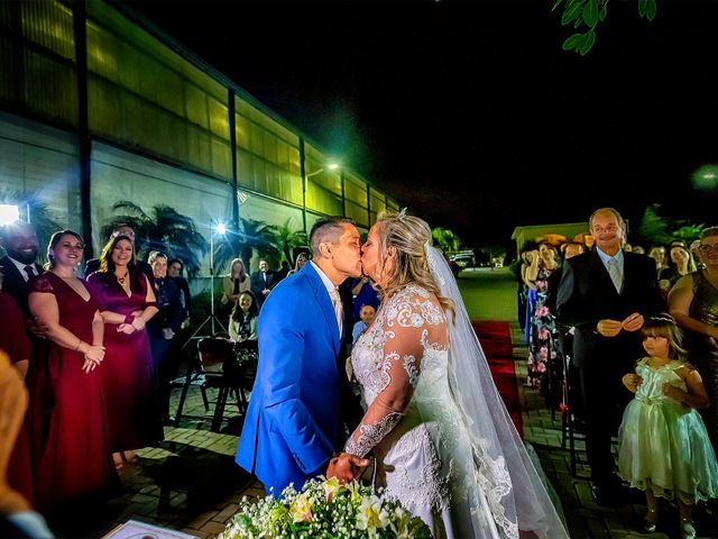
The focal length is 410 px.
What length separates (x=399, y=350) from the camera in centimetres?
210

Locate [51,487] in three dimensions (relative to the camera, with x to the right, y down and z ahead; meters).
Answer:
(-2.48, 1.76, 3.33)

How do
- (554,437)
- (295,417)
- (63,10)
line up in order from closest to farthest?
(295,417), (554,437), (63,10)

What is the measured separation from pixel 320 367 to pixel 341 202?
2942 centimetres

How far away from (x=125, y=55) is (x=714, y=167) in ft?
80.9

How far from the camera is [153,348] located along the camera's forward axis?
554cm

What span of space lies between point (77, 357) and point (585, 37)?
4.42 m

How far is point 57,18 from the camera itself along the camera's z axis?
9391 millimetres

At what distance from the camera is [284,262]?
12820 millimetres

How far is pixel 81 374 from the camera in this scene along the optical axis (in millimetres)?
3592

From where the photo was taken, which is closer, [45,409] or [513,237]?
[45,409]

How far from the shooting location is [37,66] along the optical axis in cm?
895

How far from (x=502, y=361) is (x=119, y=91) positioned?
12.0 metres

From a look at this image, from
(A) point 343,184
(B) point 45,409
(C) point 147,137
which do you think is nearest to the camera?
(B) point 45,409

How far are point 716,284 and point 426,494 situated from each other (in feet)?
10.1

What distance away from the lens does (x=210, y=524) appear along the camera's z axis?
3285 mm

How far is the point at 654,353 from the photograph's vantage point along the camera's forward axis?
3.25 meters

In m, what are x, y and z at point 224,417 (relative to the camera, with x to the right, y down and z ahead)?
(-1.89, 2.08, 5.82)

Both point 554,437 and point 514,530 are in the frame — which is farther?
point 554,437

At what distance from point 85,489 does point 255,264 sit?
14039mm

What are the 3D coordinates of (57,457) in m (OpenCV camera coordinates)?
(-2.47, 1.54, 3.38)

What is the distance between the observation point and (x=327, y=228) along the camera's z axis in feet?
8.30

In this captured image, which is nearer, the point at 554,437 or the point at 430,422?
the point at 430,422
